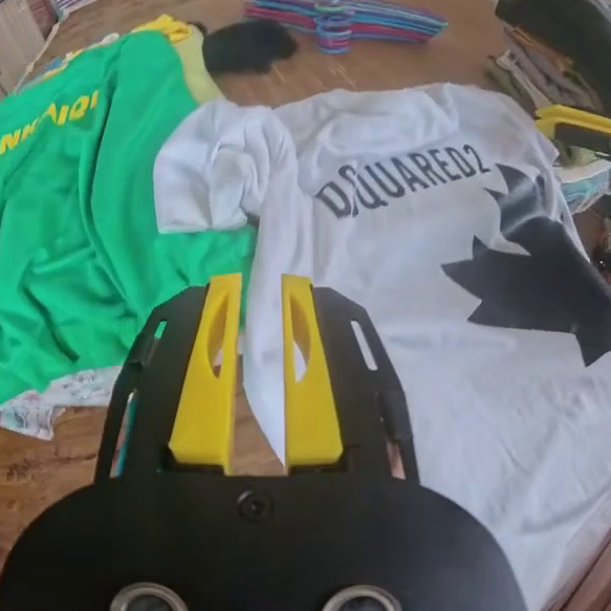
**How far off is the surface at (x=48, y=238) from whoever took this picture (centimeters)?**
roughly 28.6 cm

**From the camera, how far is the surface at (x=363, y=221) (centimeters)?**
roughly 37.1 cm

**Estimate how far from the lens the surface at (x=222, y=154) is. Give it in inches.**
roughly 12.0 in

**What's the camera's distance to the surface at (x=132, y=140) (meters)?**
roughly 0.310 m

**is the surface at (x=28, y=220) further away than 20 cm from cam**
yes

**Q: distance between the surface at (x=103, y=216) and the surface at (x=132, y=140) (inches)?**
roughly 4.9 in

